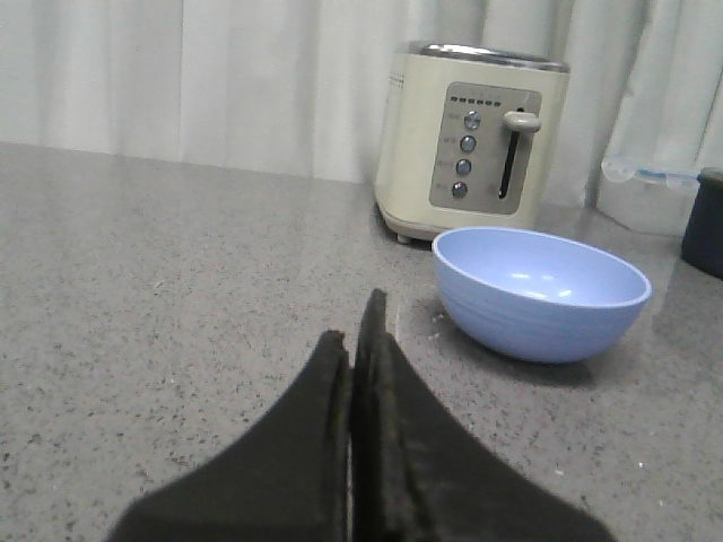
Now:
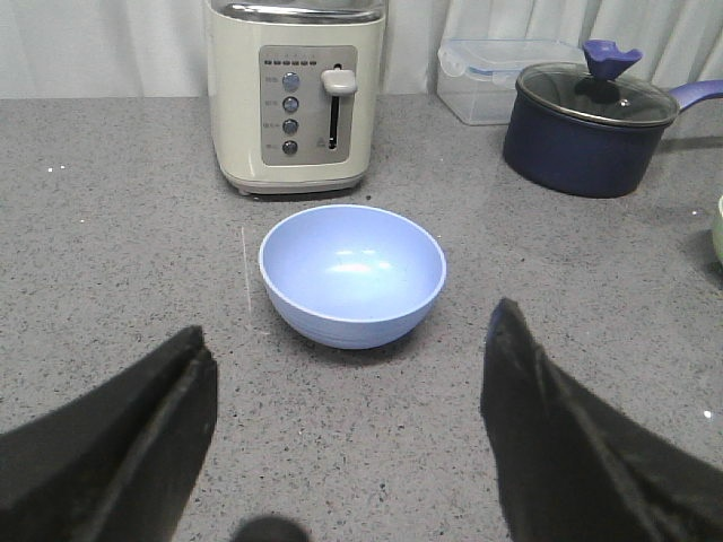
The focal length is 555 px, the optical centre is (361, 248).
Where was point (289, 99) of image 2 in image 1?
[467, 139]
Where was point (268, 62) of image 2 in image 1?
[454, 99]
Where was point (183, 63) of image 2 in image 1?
[353, 151]
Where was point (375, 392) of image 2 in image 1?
[561, 410]
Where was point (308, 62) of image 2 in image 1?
[493, 103]
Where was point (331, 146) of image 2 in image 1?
[501, 195]
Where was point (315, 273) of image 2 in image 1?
hidden
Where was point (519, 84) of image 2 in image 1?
[703, 175]
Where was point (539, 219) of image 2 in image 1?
out of view
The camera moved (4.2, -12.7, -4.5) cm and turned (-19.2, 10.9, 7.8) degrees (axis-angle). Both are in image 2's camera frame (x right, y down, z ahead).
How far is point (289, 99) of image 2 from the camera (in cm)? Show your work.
Same point in image 1: (467, 139)
Lens distortion: small
With the camera's turn undone = (467, 139) rotated by (19.2, -10.9, -7.8) degrees = (335, -81)
Disparity in y = -81 - 99 = -180 px
Pixels from centre = -81 - 248 = -329 px
Depth = (focal length · move down - pixels from centre · move ahead) / disparity = (555 · (-12.7) - (-329) · (-4.5)) / (-180) = (-7048.5 - 1480.5) / (-180) = -8529 / (-180) = 47.4 cm
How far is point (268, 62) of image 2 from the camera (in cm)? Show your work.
Same point in image 1: (454, 99)
Lens distortion: small
With the camera's turn undone = (454, 99) rotated by (19.2, -10.9, -7.8) degrees = (315, -132)
Disparity in y = -132 - 62 = -194 px
Pixels from centre = -132 - 248 = -380 px
Depth = (focal length · move down - pixels from centre · move ahead) / disparity = (555 · (-12.7) - (-380) · (-4.5)) / (-194) = (-7048.5 - 1710) / (-194) = -8758.5 / (-194) = 45.1 cm
